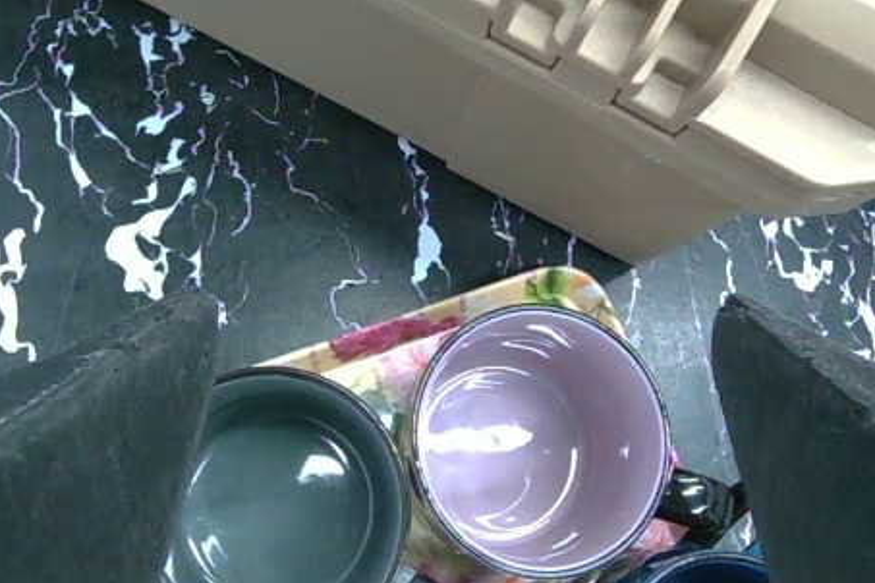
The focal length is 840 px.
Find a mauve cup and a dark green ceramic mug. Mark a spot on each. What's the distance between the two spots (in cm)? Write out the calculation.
Mauve cup: pixel (549, 479), depth ≈ 29.8 cm
Dark green ceramic mug: pixel (288, 570), depth ≈ 31.5 cm
Difference in the image plane ≈ 10.5 cm
Depth difference = 31.5 - 29.8 = 1.7 cm
Total distance = √(difference in the image plane² + depth difference²) = √(10.5² + 1.7²) = 10.6 cm
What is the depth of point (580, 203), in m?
0.351
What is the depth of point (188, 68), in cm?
39.2
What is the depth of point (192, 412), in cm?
13.5
